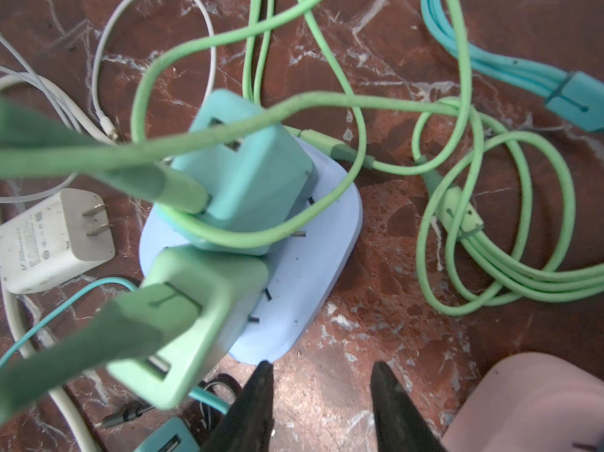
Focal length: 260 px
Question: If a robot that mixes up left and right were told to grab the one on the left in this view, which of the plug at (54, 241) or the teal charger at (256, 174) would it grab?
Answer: the teal charger

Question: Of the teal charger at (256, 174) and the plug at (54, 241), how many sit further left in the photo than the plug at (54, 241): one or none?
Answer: none

